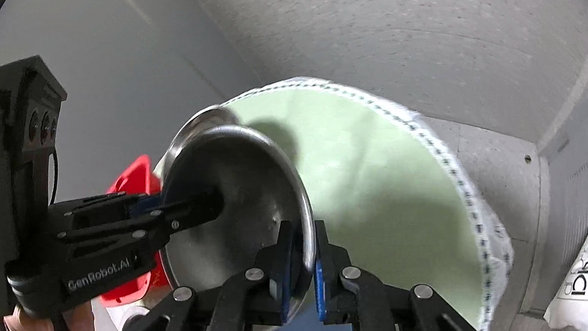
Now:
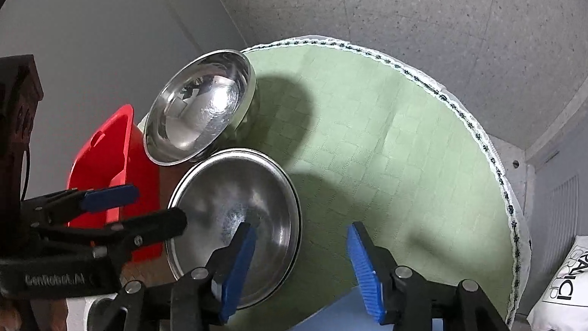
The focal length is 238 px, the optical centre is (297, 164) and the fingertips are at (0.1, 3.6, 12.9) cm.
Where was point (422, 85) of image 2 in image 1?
[392, 118]
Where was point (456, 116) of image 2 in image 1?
[423, 145]
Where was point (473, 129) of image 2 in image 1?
[441, 155]
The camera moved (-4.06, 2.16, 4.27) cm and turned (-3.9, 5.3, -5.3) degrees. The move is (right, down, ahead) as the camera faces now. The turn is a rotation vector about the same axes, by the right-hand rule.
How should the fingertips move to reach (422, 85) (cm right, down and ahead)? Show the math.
Match in image 1: (392, 118)
Lens distortion: too large to triangulate
Depth ≈ 21.2 cm
Right of the camera ≈ 12.9 cm
Down from the camera ≈ -8.3 cm
From the fingertips = (right, down, depth) − fingertips = (12.9, -8.3, 21.2) − (0.1, 3.6, 12.9) = (12.8, -11.9, 8.3) cm
If I closed now, would that point be between the fingertips? no
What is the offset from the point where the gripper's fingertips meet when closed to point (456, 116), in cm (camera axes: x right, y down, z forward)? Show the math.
Match in image 1: (423, 145)
Lens distortion: too large to triangulate
Depth ≈ 18.8 cm
Right of the camera ≈ 15.3 cm
Down from the camera ≈ -4.7 cm
From the fingertips = (right, down, depth) − fingertips = (15.3, -4.7, 18.8) − (0.1, 3.6, 12.9) = (15.2, -8.3, 5.9) cm
If I closed now, would that point be between the fingertips? no
